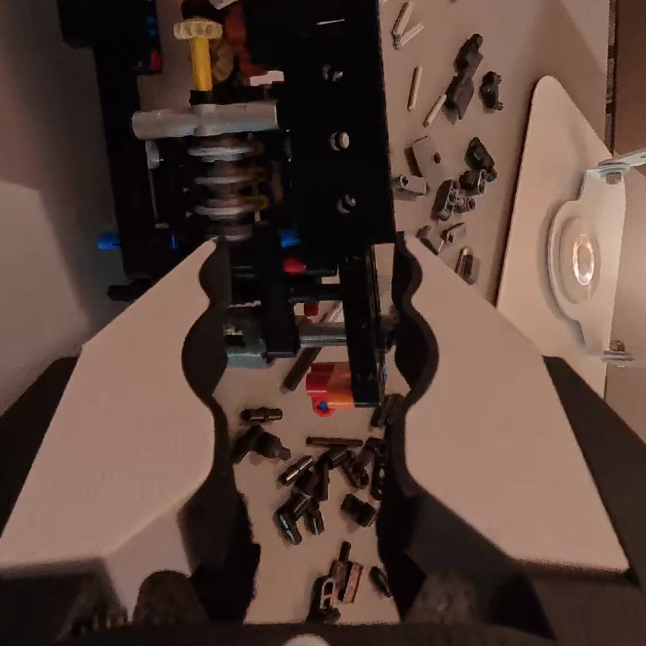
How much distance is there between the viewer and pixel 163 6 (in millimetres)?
175

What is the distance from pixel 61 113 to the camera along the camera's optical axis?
161mm

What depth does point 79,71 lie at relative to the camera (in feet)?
0.537

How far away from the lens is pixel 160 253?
152mm

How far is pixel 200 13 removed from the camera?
0.130m

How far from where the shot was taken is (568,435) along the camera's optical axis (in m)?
0.080

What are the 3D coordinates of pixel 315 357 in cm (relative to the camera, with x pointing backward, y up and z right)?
(-23.1, -1.3, -0.3)

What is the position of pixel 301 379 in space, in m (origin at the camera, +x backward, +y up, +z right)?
(-0.227, -0.022, -0.009)

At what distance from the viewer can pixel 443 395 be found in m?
0.086

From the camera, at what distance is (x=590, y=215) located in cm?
40.8

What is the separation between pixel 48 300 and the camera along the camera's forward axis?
0.526 ft
